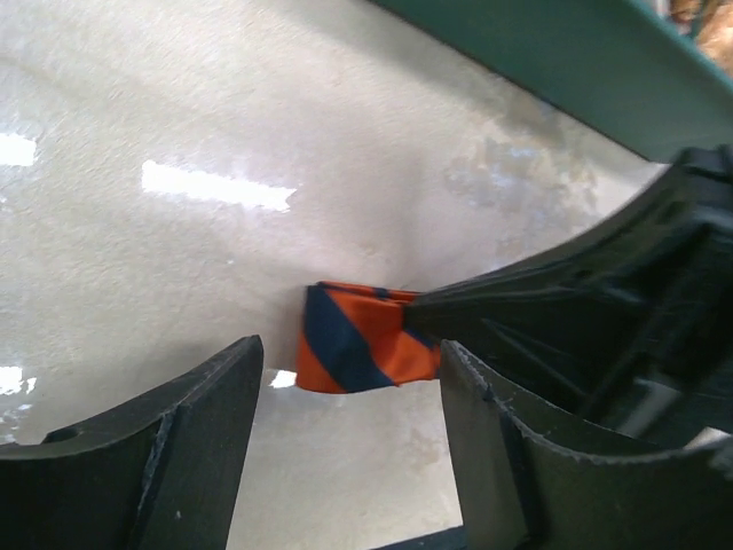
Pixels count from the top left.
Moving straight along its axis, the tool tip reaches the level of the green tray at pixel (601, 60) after 13 centimetres.
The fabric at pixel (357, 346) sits 17 centimetres from the camera.
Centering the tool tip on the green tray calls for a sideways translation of 11 centimetres right.
